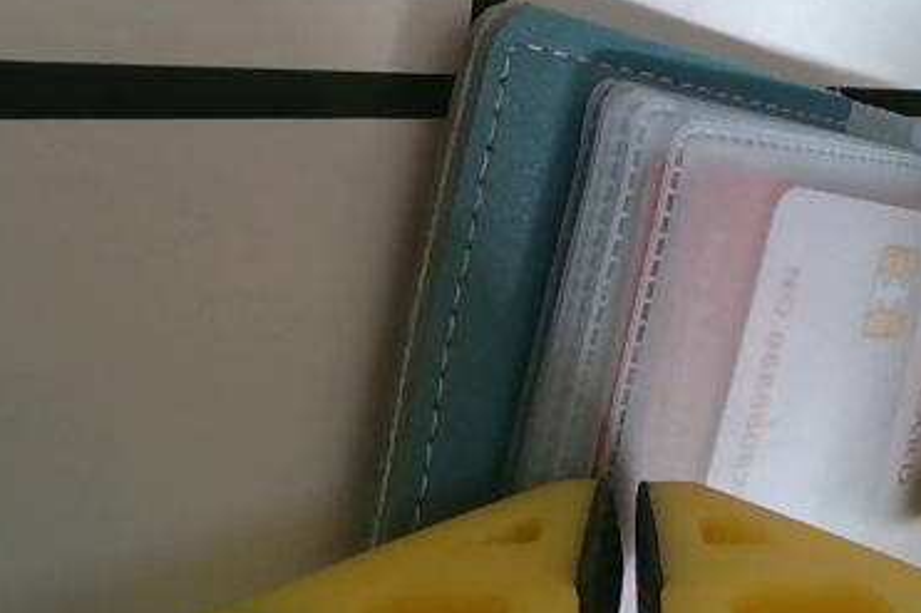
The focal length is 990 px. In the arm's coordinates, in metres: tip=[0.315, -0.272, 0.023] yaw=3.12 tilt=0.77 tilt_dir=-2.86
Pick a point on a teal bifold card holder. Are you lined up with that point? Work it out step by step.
Teal bifold card holder: pixel (537, 63)
Going straight down, the gripper lands at: (603, 515)
Offset right in the picture ~ -0.003 m
Offset up in the picture ~ 0.044 m
Picture right, in the arm's axes = (cos(yaw), sin(yaw)) = (cos(3.12), sin(3.12)) = (-1.000, 0.022)
Picture up, in the arm's axes = (-sin(yaw), cos(yaw)) = (-0.022, -1.000)
Move = offset right * picture right + offset up * picture up = -0.003 * (-1.000, 0.022) + 0.044 * (-0.022, -1.000) = (0.002, -0.044) m
New position = tip + move = (0.315, -0.272) + (0.002, -0.044) = (0.317, -0.316) m
Distance to move = sqrt(0.002**2 + (-0.044)**2) = 0.044 m
Lined up (within 0.02 m)? 0.044 >= 0.02, so no
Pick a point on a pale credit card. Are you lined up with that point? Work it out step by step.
Pale credit card: pixel (872, 294)
Going straight down, the gripper lands at: (603, 515)
Offset right in the picture ~ 0.043 m
Offset up in the picture ~ 0.012 m
Picture right, in the arm's axes = (cos(yaw), sin(yaw)) = (cos(3.12), sin(3.12)) = (-1.000, 0.022)
Picture up, in the arm's axes = (-sin(yaw), cos(yaw)) = (-0.022, -1.000)
Move = offset right * picture right + offset up * picture up = 0.043 * (-1.000, 0.022) + 0.012 * (-0.022, -1.000) = (-0.043, -0.011) m
New position = tip + move = (0.315, -0.272) + (-0.043, -0.011) = (0.272, -0.283) m
Distance to move = sqrt((-0.043)**2 + (-0.011)**2) = 0.044 m
Lined up (within 0.02 m)? 0.044 >= 0.02, so no
